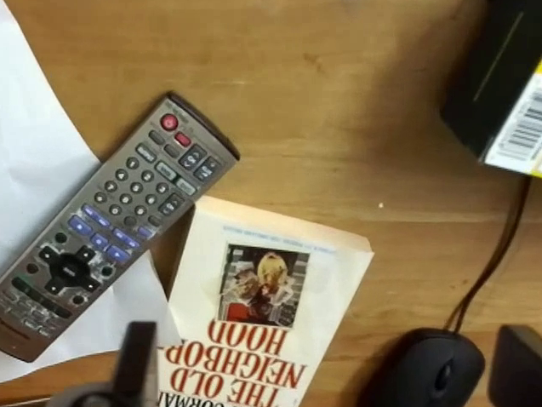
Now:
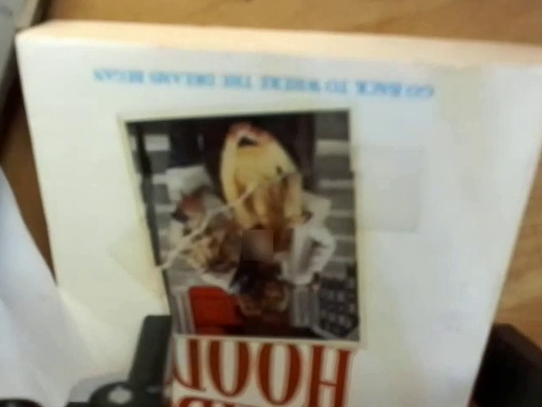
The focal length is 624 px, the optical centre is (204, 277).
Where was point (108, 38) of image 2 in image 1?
[229, 219]
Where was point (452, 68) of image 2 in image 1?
[340, 251]
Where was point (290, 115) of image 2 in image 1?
[290, 252]
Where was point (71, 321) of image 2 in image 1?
[169, 311]
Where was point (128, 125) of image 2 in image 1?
[229, 245]
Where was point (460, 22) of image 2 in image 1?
[341, 227]
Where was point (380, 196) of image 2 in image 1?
[309, 283]
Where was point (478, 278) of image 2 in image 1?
[334, 311]
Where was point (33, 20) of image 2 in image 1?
[196, 202]
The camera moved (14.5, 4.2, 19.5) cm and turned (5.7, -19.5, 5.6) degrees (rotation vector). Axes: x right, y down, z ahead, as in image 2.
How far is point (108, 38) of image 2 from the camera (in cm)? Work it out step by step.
Same point in image 1: (229, 219)
Lens distortion: small
Corrected for the turn = (229, 219) rotated by (-5.7, 19.5, -5.6) degrees = (449, 266)
Parallax in x = 449 - 108 = 341 px
Pixels from centre = 449 - 204 = 245 px
Depth = (focal length * move right - pixels from centre * move ahead) / parallax = (624 * 14.5 - 245 * 19.5) / 341 = (9048 - 4777.5) / 341 = 4270.5 / 341 = 12.5 cm
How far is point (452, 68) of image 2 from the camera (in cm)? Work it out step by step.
Same point in image 1: (340, 251)
Lens distortion: small
Corrected for the turn = (340, 251) rotated by (-5.7, 19.5, -5.6) degrees = (590, 288)
Parallax in y = 288 - 68 = 220 px
Pixels from centre = 288 - 277 = 11 px
Depth = (focal length * move down - pixels from centre * move ahead) / parallax = (624 * 4.2 - 11 * 19.5) / 220 = (2620.8 - 214.5) / 220 = 2406.3 / 220 = 10.9 cm
